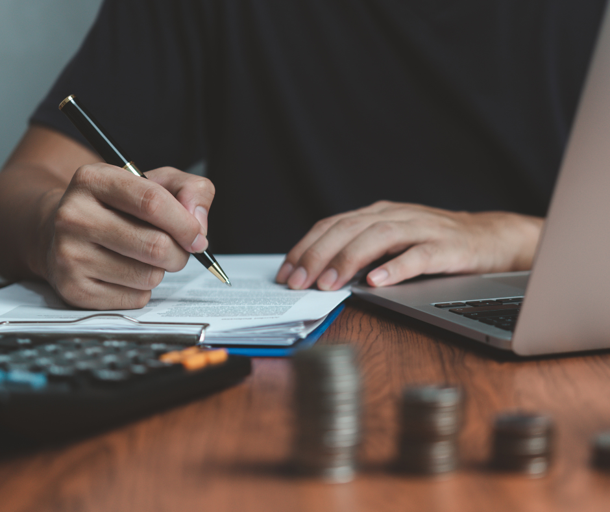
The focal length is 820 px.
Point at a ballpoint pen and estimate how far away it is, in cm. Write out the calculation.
Location: (120, 160)
Edge pixels: (64, 99), (230, 285)
Span in the image = sqrt((230 - 64)**2 + (285 - 99)**2) = 249 px
Actual span ~ 13.0 cm
Depth = focal length * actual span / span in the image = 820 * 13.0 / 249 = 42.8 cm
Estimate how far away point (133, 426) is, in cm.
27.5
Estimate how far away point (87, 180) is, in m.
0.391
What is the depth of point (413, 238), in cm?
47.7
